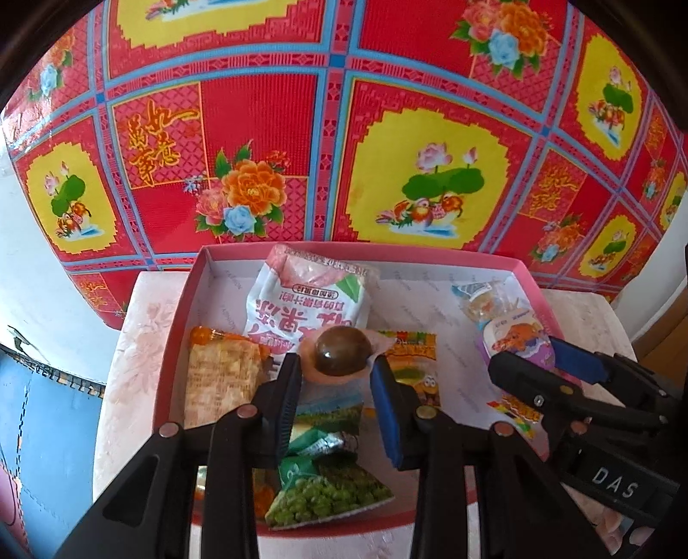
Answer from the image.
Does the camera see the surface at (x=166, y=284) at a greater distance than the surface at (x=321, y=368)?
yep

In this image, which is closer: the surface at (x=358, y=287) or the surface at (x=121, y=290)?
surface at (x=358, y=287)

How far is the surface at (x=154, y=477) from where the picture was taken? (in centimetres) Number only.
4.4

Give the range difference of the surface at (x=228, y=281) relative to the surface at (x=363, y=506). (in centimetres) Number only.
9.9

